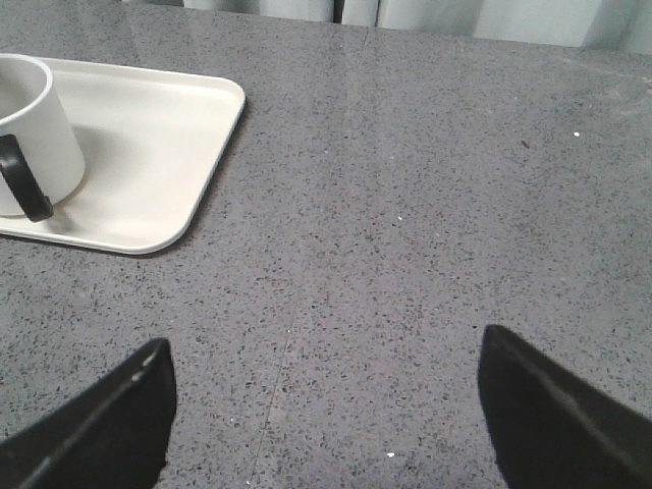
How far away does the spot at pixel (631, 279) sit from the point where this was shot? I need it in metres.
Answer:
0.353 m.
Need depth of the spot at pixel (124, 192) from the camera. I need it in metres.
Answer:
0.410 m.
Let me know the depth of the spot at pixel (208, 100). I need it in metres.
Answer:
0.494 m.
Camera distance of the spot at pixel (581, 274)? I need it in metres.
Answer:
0.356 m.
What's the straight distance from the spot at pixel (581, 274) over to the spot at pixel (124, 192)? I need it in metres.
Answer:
0.356 m.
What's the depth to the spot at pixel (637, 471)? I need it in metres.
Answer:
0.062 m.
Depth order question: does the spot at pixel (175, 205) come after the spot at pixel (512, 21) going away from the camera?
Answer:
No.
